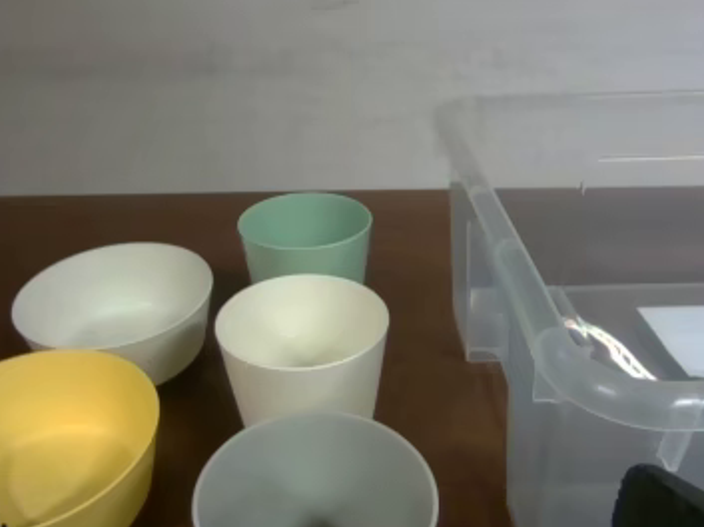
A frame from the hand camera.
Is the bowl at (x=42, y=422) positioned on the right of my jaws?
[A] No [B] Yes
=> A
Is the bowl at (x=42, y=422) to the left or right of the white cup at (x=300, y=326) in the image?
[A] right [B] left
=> B
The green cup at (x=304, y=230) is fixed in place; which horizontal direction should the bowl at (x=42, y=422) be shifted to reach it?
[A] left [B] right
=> B
